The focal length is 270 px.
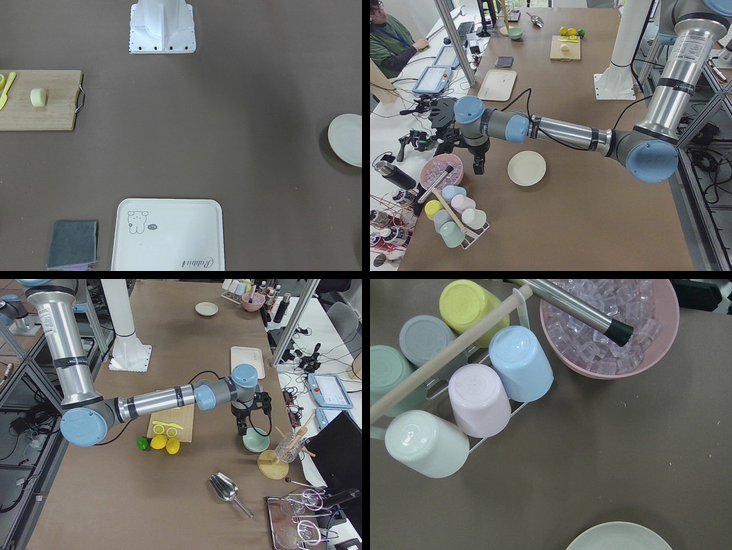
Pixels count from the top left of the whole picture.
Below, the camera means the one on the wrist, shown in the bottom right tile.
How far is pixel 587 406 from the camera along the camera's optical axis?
17.87 inches

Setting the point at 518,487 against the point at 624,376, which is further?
the point at 518,487

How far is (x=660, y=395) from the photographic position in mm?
460

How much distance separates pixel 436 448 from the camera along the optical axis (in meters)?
0.285

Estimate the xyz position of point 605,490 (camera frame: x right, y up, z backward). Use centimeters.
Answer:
(8.9, -12.4, -43.5)

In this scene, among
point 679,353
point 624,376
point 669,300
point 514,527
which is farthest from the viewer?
point 679,353

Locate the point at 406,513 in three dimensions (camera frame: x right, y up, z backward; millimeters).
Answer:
(-229, -156, -420)

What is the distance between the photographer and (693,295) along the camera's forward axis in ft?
1.519

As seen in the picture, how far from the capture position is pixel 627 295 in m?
0.416

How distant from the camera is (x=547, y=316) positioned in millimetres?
397

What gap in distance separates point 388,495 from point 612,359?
16.32 inches

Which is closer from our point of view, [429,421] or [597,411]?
[429,421]

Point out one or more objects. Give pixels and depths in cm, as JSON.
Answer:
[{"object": "plate", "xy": [619, 540], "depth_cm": 41.9}]

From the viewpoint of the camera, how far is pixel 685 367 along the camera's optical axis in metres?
0.469

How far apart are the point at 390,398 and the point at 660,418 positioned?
0.395 metres

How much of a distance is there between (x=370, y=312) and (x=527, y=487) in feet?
1.338

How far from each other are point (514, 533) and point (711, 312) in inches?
20.30

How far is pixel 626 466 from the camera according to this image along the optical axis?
0.441 m
